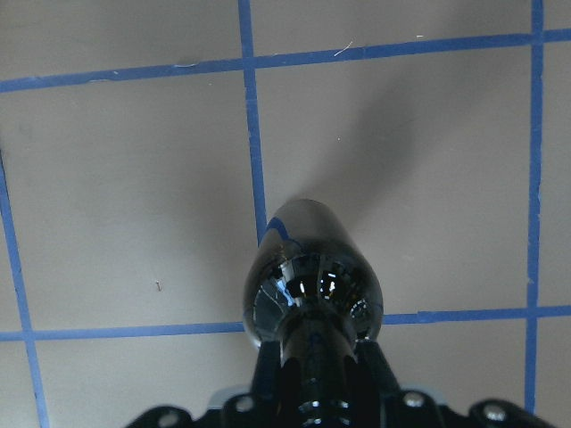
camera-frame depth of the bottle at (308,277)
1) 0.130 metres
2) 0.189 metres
2)
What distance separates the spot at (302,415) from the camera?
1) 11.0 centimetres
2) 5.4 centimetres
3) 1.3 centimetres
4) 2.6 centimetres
1)
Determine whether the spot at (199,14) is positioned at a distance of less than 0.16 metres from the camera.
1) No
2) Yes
1)
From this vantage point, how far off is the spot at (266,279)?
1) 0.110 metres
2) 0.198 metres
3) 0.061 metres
2)
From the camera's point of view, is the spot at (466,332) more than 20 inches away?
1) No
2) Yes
1)
